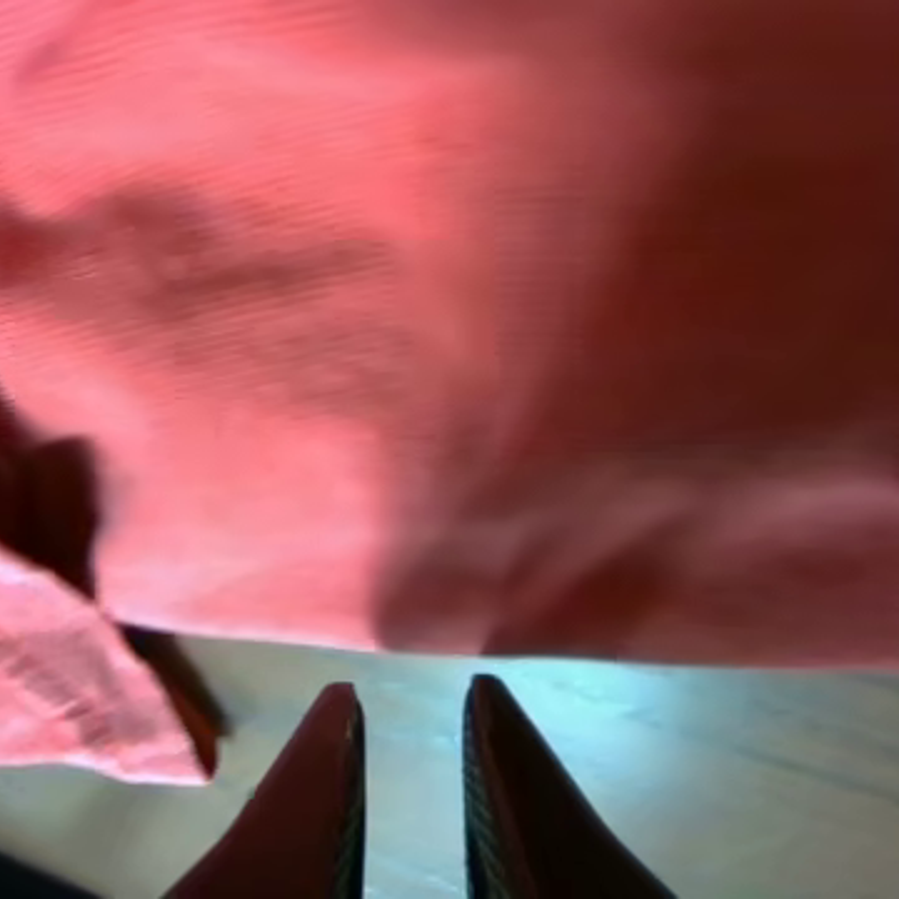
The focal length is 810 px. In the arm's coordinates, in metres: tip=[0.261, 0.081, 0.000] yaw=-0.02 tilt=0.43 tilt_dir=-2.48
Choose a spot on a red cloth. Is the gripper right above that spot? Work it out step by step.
Red cloth: at (628, 328)
Spot straight below the gripper: (445, 646)
Offset right in the picture: about 0.015 m
Offset up in the picture: about 0.050 m
Picture right, in the arm's axes = (cos(yaw), sin(yaw)) = (cos(-0.02), sin(-0.02)) = (1.000, -0.020)
Picture up, in the arm's axes = (-sin(yaw), cos(yaw)) = (0.020, 1.000)
Move = offset right * picture right + offset up * picture up = 0.015 * (1.000, -0.020) + 0.050 * (0.020, 1.000) = (0.016, 0.050) m
Goal = tip + move = (0.261, 0.081) + (0.016, 0.050) = (0.277, 0.131) m
Distance to move = sqrt(0.016^2 + 0.050^2) = 0.052 m
Lined up (within 0.02 m)? 0.052 >= 0.02, so no
